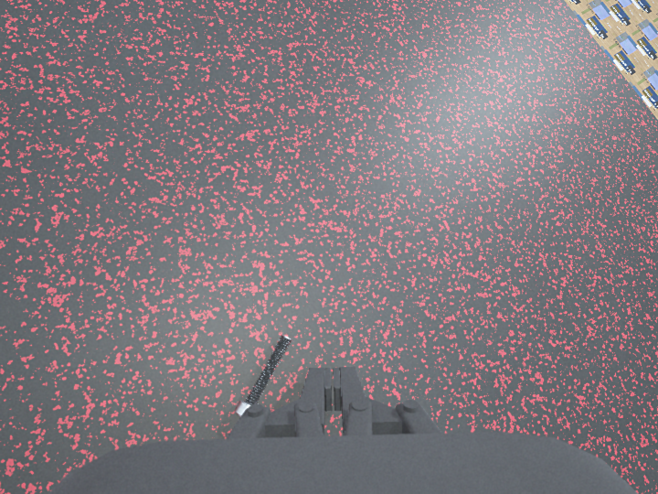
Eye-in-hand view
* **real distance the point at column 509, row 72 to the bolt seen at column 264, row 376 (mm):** 212
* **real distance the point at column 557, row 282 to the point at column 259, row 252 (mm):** 148
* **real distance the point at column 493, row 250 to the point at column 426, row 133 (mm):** 67
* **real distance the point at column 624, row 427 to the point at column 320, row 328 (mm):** 153
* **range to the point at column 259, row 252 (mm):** 153
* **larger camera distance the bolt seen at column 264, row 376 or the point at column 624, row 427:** point at column 624, row 427
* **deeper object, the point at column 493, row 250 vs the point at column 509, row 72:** point at column 509, row 72
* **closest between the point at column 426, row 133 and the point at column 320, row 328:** point at column 320, row 328
